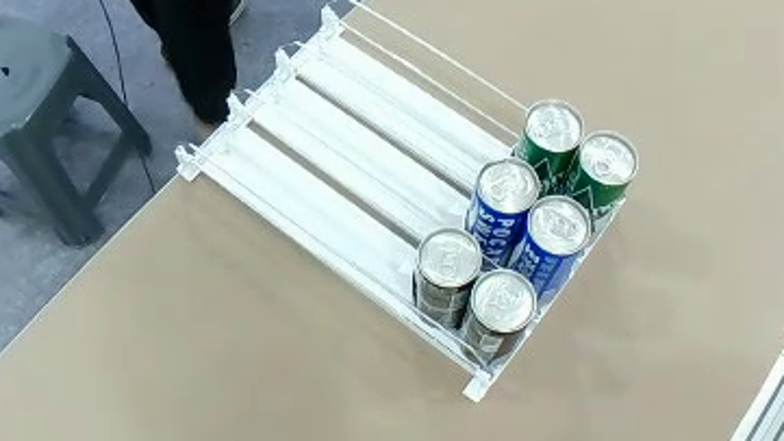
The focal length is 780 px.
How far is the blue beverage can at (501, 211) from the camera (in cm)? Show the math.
Physical size ≈ 4.5 cm
Edge pixels: (472, 198), (524, 221)
Apparent size = √((524 − 472)² + (221 − 198)²) = 57 px
Distance = focal length × physical size / apparent size = 780 × 4.5 / 57 = 61.6 cm
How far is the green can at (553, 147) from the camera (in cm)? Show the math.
Physical size ≈ 4.7 cm
Edge pixels: (521, 137), (575, 155)
Apparent size = √((575 − 521)² + (155 − 137)²) = 57 px
Distance = focal length × physical size / apparent size = 780 × 4.7 / 57 = 64.3 cm
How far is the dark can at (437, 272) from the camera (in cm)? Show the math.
Physical size ≈ 4.4 cm
Edge pixels: (418, 265), (471, 285)
Apparent size = √((471 − 418)² + (285 − 265)²) = 57 px
Distance = focal length × physical size / apparent size = 780 × 4.4 / 57 = 60.2 cm
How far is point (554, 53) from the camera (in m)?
0.84
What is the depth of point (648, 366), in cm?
70.5
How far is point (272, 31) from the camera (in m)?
1.99
